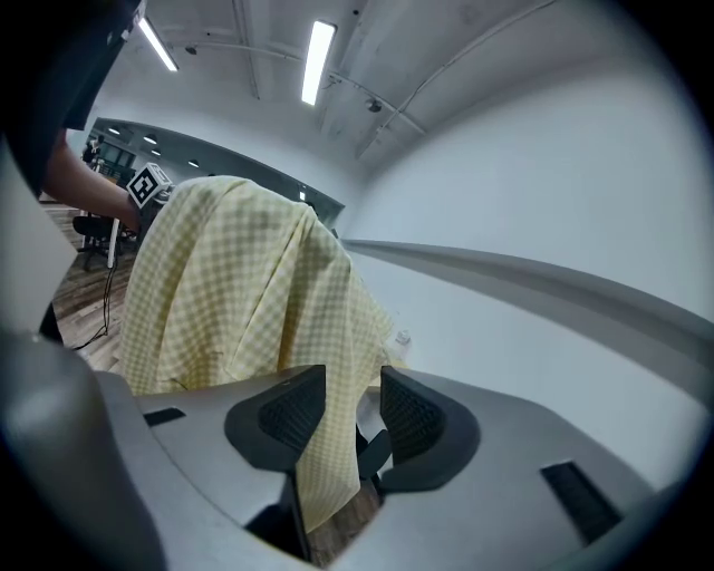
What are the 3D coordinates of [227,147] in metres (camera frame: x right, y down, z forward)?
(-2.472, -2.604, 2.194)

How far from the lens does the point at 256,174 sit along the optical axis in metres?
3.58

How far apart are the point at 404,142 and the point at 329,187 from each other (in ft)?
5.42

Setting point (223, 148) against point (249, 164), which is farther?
point (249, 164)

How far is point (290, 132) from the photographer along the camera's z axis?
2.50 metres

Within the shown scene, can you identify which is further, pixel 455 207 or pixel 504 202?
pixel 455 207

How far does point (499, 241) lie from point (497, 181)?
0.39 m

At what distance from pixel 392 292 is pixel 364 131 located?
9.534ft

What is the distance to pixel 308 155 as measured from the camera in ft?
9.06

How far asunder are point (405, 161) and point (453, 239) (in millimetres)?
1706

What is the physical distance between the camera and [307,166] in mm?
2824

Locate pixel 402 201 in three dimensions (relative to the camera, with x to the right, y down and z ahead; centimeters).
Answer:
(46.2, -85.1, 159.3)

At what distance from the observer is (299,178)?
2850 millimetres

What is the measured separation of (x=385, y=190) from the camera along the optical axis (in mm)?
2142

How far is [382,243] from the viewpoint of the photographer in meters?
1.78

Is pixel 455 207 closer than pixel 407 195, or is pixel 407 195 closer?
pixel 455 207

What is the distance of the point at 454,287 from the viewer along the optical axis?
903 mm
